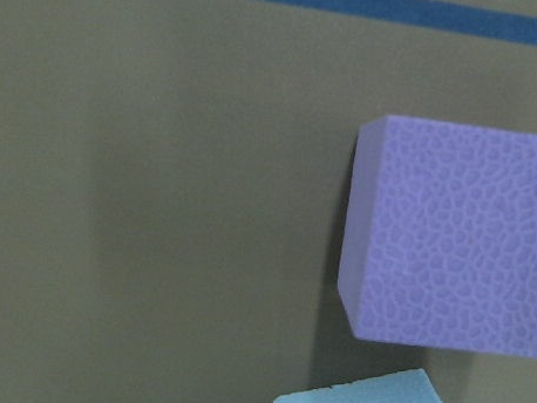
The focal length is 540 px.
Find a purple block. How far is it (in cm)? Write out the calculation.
Pixel: (469, 246)
Edges: (453, 348), (483, 128)
Size in pixels = sqrt((483 - 453)^2 + (348 - 128)^2) = 222 px
Actual size ≈ 6.0 cm
Distance = focal length * actual size / size in pixels = 540 * 6.0 / 222 = 14.6 cm
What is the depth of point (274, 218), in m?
0.20
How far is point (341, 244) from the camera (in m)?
0.21
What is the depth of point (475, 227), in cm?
14.6
